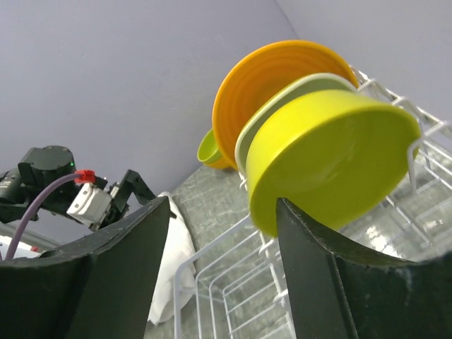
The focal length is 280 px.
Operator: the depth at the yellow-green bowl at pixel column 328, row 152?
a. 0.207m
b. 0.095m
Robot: a.
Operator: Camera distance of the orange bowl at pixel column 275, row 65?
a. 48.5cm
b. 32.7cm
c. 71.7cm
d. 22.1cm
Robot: d.
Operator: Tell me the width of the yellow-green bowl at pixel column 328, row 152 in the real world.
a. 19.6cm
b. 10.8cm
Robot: b.
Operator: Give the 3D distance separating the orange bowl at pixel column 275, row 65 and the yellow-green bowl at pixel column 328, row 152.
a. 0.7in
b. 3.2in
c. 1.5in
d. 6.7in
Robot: b.
